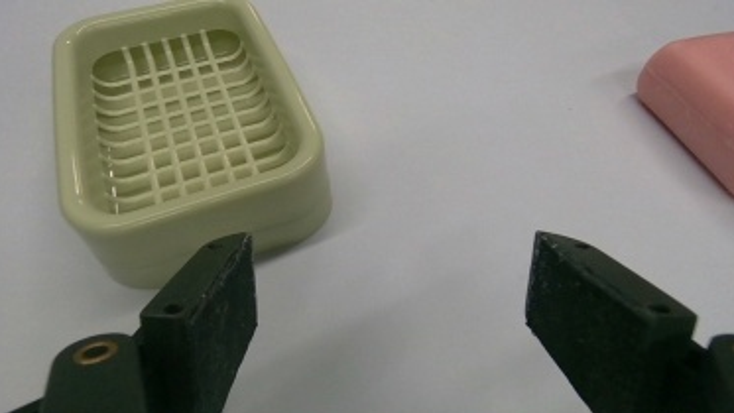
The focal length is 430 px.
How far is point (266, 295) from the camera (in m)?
0.147
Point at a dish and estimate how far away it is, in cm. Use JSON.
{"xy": [195, 148], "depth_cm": 16.1}
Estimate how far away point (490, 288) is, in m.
0.149
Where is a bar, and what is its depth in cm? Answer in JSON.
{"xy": [711, 105], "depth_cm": 16.8}
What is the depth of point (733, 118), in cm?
16.2
